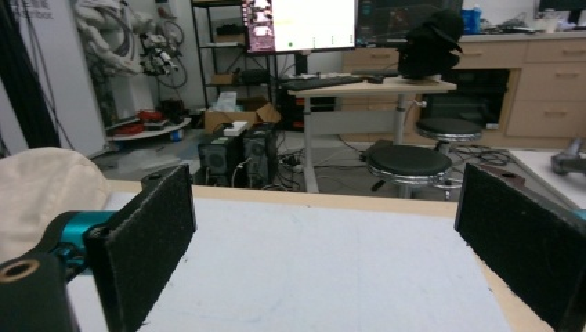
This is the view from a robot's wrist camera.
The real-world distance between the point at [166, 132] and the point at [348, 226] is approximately 2.81 m.
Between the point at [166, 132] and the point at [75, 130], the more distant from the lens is the point at [166, 132].
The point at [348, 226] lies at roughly 0.39 m from the camera.
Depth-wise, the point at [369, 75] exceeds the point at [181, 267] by 1.39 m.
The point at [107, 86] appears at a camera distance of 2.85 m.
